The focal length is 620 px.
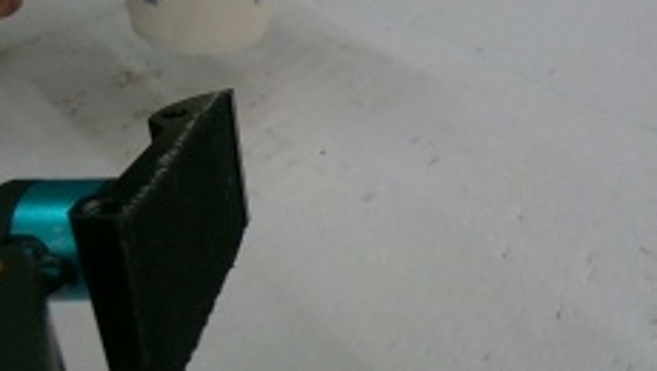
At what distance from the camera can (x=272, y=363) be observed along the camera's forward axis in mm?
185

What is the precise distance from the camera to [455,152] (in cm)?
24.5

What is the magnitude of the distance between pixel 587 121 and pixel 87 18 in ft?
0.86

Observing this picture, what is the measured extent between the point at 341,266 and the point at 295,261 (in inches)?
0.62

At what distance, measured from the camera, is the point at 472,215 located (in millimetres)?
220

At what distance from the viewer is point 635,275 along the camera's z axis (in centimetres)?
19.4

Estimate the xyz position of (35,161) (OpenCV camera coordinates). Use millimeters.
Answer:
(-114, -10, 260)

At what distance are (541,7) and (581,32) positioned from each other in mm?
32

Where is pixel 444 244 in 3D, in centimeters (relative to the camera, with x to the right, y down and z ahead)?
(4.0, 2.0, 21.2)

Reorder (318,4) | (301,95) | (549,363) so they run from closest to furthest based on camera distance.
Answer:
1. (549,363)
2. (301,95)
3. (318,4)

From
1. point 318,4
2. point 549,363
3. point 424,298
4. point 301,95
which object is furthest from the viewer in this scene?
point 318,4

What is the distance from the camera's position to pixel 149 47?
1.045ft

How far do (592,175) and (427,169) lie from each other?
6.4 cm

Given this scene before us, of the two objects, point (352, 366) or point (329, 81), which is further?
point (329, 81)

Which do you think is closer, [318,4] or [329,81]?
[329,81]

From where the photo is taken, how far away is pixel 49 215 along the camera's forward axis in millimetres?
85

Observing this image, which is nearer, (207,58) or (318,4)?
(207,58)

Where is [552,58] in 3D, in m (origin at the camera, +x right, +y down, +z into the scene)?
(0.109, -0.062, 0.290)

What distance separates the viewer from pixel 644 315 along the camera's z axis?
7.21 inches

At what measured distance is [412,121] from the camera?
0.858 feet

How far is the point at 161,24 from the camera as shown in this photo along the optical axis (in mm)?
227

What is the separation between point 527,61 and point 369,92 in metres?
0.08

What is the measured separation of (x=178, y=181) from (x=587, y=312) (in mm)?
147
